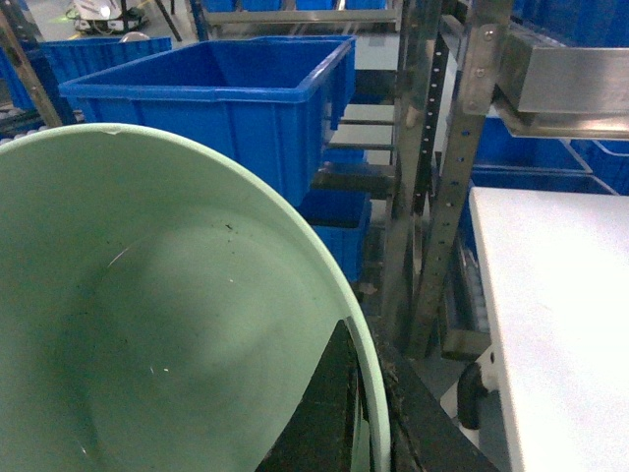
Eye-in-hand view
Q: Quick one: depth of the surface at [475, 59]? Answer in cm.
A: 57.1 cm.
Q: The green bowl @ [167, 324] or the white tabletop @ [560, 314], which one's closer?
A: The green bowl.
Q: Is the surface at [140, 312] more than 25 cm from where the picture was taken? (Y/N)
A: N.
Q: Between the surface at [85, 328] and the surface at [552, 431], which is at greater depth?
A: The surface at [552, 431].
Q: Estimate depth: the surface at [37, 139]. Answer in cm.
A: 7.3 cm.
